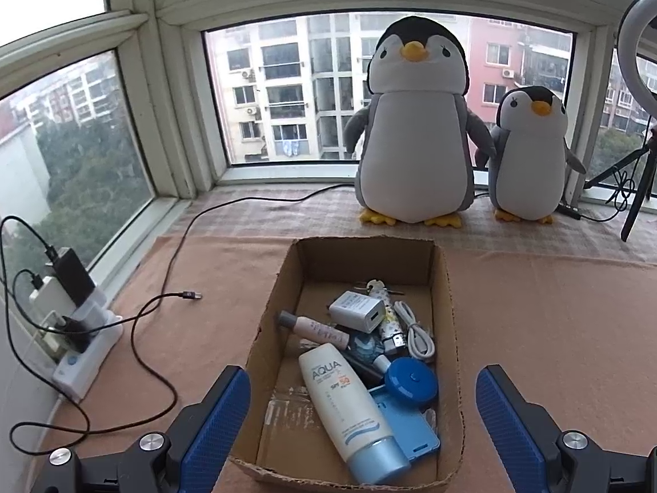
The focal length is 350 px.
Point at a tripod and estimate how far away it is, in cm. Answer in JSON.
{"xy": [613, 169], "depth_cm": 49.4}
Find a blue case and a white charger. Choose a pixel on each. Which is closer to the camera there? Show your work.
Blue case: at (416, 438), depth ≈ 26.9 cm
White charger: at (359, 311), depth ≈ 34.4 cm
Comparison: 26.9 < 34.4
Answer: blue case
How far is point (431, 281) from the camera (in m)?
0.401
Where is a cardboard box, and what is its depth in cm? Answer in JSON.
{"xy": [283, 443], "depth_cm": 27.9}
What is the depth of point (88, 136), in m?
0.393
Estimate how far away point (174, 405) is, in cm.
30.4
